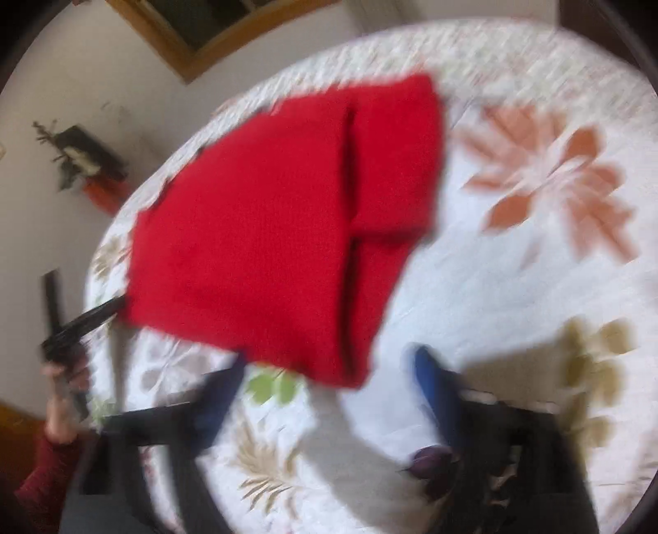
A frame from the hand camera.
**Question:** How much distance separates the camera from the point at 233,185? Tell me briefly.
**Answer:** The depth at the point at 233,185 is 24.5 centimetres.

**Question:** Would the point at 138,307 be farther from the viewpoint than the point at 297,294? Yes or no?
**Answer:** Yes.

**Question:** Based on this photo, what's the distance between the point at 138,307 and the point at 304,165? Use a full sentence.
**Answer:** The distance separating the point at 138,307 and the point at 304,165 is roughly 30.4 centimetres.

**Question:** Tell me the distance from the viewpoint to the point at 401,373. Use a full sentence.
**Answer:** From where the picture was taken, the point at 401,373 is about 11.7 centimetres away.

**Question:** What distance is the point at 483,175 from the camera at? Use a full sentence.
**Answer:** From the lens, the point at 483,175 is about 13.2 centimetres away.

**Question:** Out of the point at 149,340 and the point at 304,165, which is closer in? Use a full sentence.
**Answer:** Weighing the point at 149,340 against the point at 304,165 for camera distance, the nearer is the point at 304,165.

